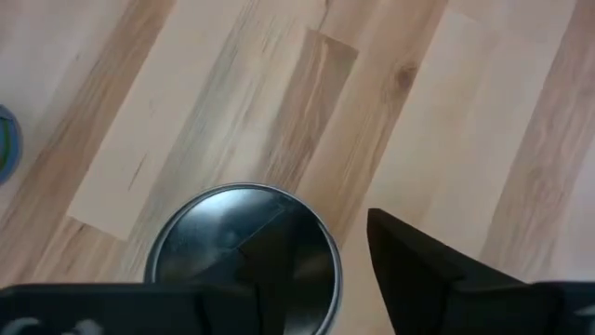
Q1. The point at <195, 44>: less than 11 centimetres from camera?
A1. no

Q2. Depth to the point at <529, 87>, please. Roughly is fine. Don't use digits.
A2. twenty-one centimetres

Q3. What is the distance between the camera and the point at <7, 247>? Roughly is fine. Don't use digits.
A3. nineteen centimetres

Q4. What's the distance from my viewpoint to the point at <72, 270>? Roughly is fine. Don't use digits.
A4. twenty centimetres

